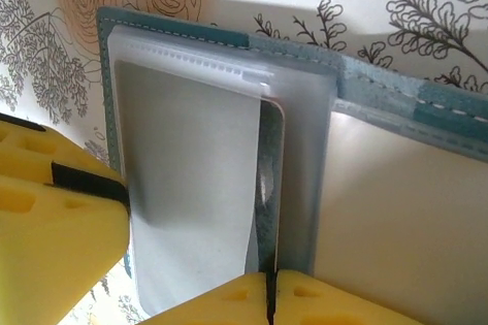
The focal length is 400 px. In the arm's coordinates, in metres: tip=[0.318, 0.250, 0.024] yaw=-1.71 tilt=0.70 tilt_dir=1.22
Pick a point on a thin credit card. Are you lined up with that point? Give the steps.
Thin credit card: pixel (269, 179)
Where the gripper would land if lowered vertically: (293, 271)
Gap right in the image ≈ -0.005 m
Gap up in the image ≈ 0.024 m
Image right, in the arm's axes = (cos(yaw), sin(yaw)) = (cos(-1.71), sin(-1.71)) = (-0.139, -0.990)
Image up, in the arm's axes = (-sin(yaw), cos(yaw)) = (0.990, -0.139)
Move = gap right · image right + gap up · image up = -0.005 · (-0.139, -0.990) + 0.024 · (0.990, -0.139) = (0.024, 0.002) m
Goal = tip + move = (0.318, 0.250) + (0.024, 0.002) = (0.342, 0.252) m
Length of the move = √(0.024² + 0.002²) = 0.024 m
Lined up (within 0.02 m)? 0.024 ≥ 0.02, so no
